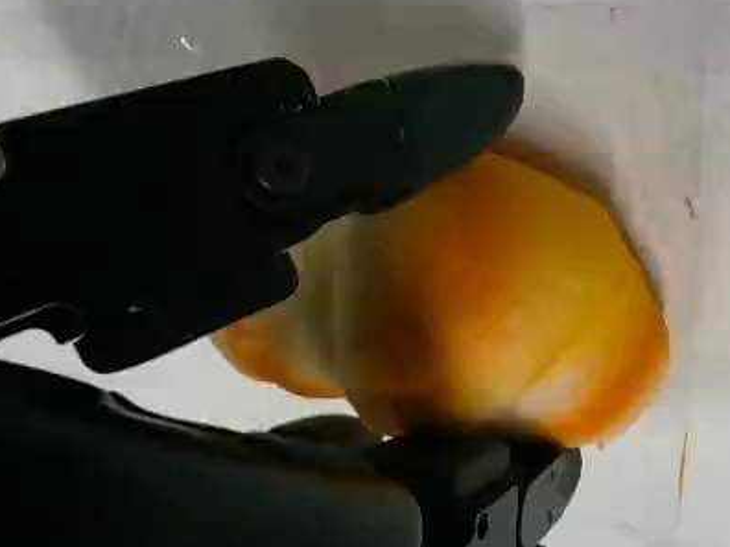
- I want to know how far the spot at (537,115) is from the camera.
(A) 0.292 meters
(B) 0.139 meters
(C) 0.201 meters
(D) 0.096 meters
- B
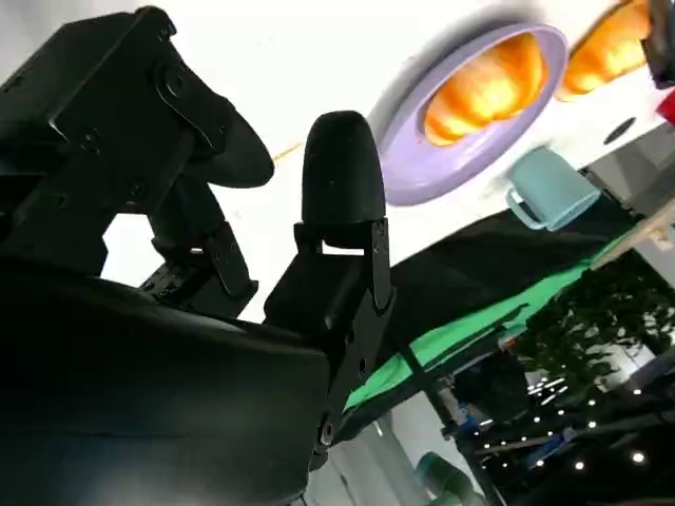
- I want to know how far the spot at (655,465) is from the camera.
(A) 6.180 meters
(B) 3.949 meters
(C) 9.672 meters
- B
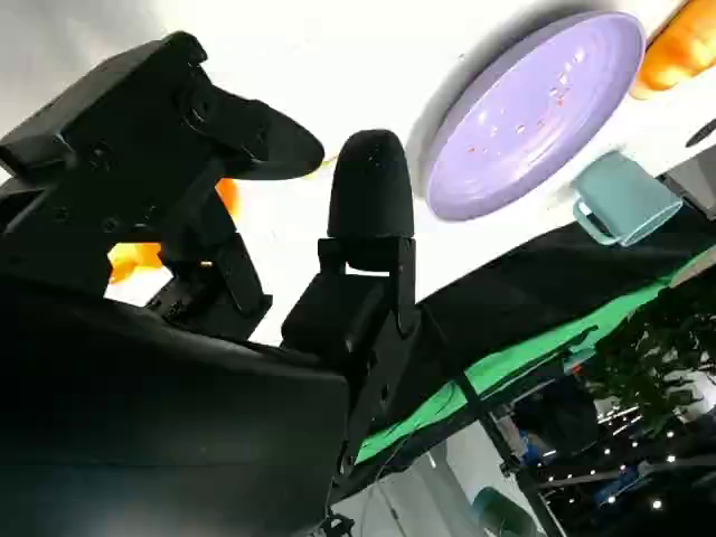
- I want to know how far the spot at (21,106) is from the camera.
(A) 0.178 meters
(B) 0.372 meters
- A
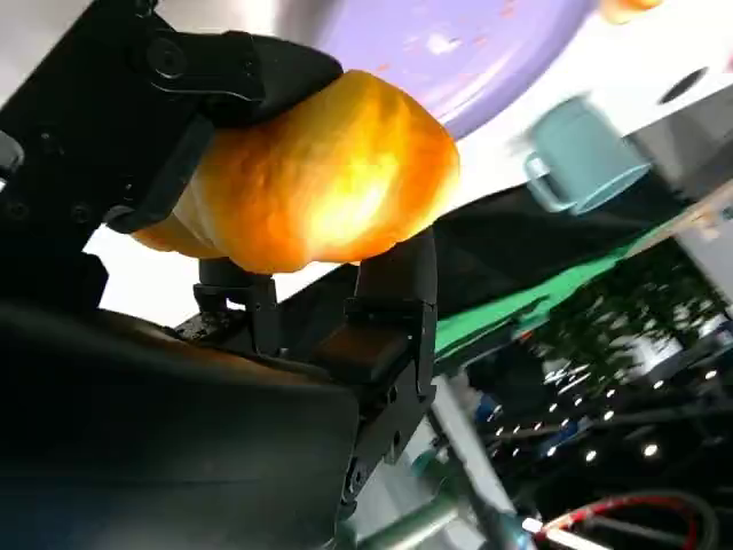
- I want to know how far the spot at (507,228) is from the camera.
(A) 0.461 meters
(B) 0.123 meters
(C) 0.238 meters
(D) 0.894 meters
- D
